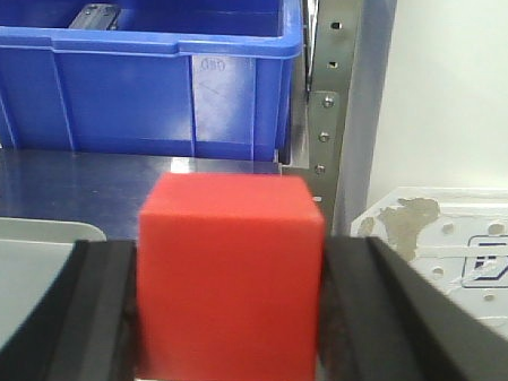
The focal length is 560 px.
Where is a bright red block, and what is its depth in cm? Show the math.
Location: (229, 280)
Endpoints: (135, 274), (321, 283)
Size in pixels = √((321 − 135)² + (283 − 274)²) = 186 px
True size ≈ 3.4 cm
Distance = focal length × true size / size in pixels = 560 × 3.4 / 186 = 10.2 cm
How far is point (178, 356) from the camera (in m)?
0.106
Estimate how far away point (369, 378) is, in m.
0.075
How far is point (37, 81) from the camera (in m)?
0.560
